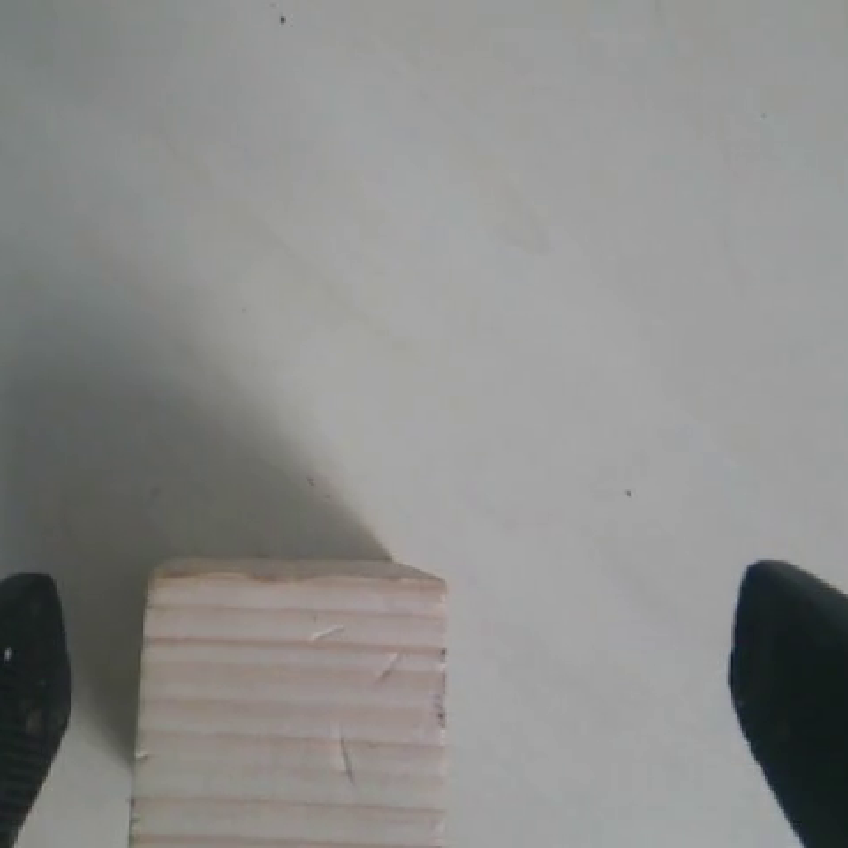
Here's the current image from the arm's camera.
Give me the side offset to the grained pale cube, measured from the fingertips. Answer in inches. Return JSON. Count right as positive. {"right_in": -0.7}
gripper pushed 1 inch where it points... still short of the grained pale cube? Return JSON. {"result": false}
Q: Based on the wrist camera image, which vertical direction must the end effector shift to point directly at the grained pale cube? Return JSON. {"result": "down"}
